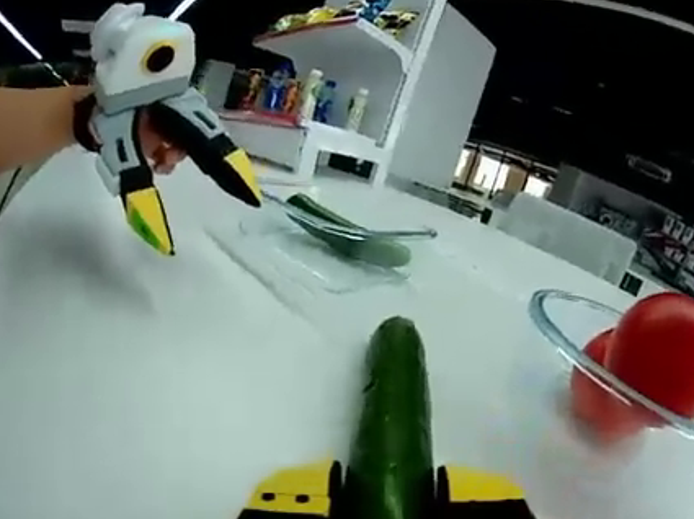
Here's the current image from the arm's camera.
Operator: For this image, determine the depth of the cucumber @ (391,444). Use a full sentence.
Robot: The distance between the lens and the cucumber @ (391,444) is 10.1 centimeters.
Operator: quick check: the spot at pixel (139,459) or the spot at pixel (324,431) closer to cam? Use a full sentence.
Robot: Out of the spot at pixel (139,459) and the spot at pixel (324,431), closest to the camera is the spot at pixel (139,459).
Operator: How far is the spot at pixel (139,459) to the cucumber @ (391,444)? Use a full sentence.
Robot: The spot at pixel (139,459) and the cucumber @ (391,444) sit about 9.8 centimeters from each other.
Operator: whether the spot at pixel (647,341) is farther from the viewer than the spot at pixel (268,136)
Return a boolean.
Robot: false
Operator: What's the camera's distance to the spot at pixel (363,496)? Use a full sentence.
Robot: The camera is separated from the spot at pixel (363,496) by 8.3 centimeters.
